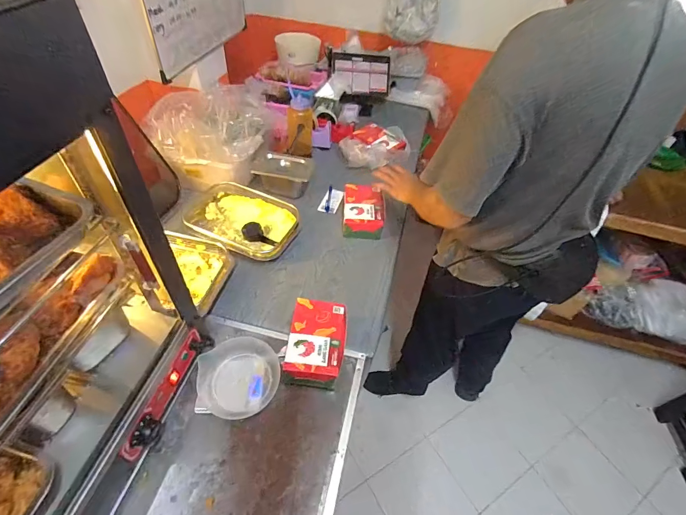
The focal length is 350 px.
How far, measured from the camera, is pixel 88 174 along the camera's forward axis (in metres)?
0.458

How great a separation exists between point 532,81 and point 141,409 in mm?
806

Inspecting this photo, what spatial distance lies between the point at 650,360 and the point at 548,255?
133.5 centimetres

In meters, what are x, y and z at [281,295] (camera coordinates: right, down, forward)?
(-0.155, 0.095, 0.888)

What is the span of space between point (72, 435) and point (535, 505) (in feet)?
5.036

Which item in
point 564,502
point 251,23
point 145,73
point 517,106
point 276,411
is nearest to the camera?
point 517,106

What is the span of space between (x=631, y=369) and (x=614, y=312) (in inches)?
10.49

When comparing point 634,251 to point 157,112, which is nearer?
point 157,112

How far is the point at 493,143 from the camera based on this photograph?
58.4 centimetres

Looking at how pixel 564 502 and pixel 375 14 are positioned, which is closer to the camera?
pixel 564 502

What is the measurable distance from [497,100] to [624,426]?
1.699 metres

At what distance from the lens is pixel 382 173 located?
974 mm

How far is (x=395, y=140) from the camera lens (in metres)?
1.302

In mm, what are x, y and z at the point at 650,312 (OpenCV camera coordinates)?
(1418, 254, 1621)

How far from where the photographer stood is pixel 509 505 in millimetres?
1348

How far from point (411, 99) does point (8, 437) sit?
1.656m

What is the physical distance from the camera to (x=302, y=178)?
1.060 metres

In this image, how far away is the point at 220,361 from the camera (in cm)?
72.7

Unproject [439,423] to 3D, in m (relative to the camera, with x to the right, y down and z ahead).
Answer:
(0.405, 0.699, 1.485)

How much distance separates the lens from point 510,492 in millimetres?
1368

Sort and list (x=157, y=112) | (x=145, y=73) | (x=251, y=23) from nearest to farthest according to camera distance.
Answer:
(x=157, y=112) < (x=145, y=73) < (x=251, y=23)

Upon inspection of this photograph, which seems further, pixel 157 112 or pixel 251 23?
pixel 251 23

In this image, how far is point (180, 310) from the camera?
2.121 ft
